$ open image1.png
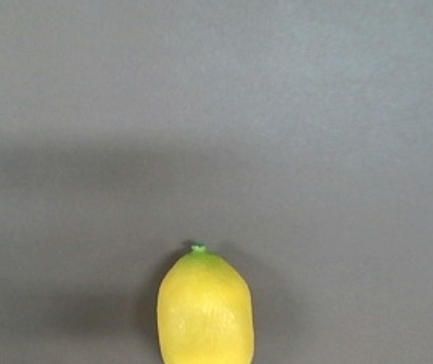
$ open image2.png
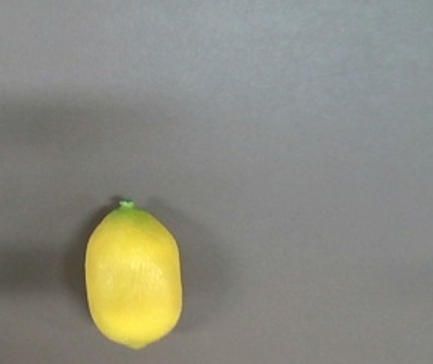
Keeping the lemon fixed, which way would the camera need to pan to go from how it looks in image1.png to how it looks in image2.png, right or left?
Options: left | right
right
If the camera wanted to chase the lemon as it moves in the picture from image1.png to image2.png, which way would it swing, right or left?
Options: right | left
left
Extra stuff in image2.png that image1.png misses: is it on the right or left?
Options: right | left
right
